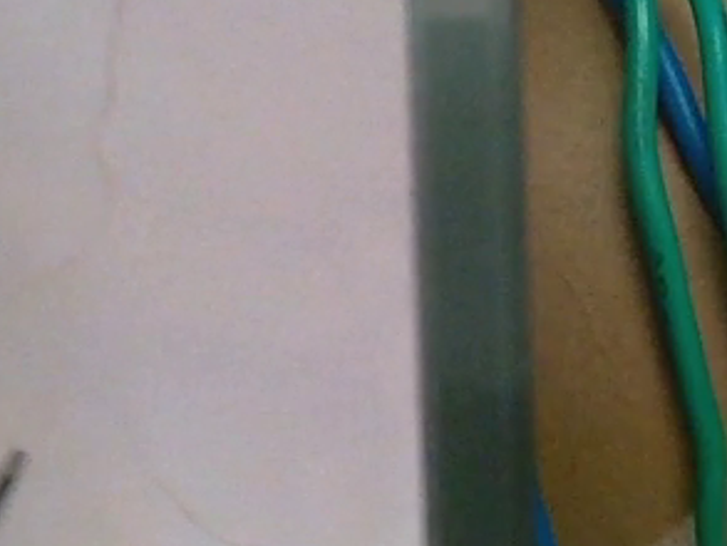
Compute the depth of pixel [303, 455] in camera coordinates. A rough figure will do.
Answer:
Around 34 cm
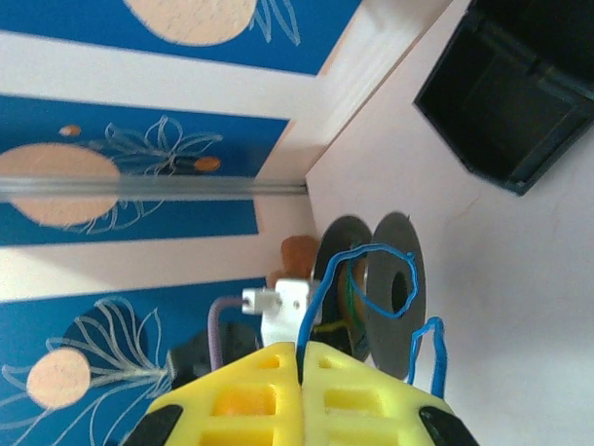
Compute the depth of pixel [367, 314] in camera coordinates. A rough figure will do.
Answer:
Around 38 cm
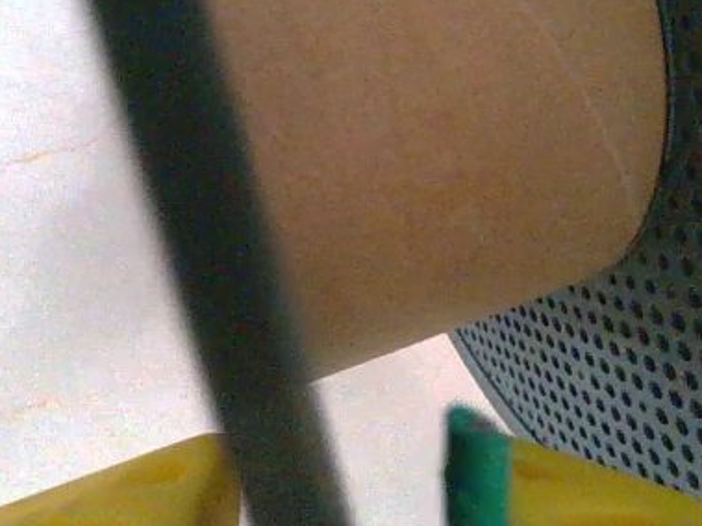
Compute the depth of pixel [86, 110] in camera coordinates. A rough figure will do.
Answer:
Around 20 cm
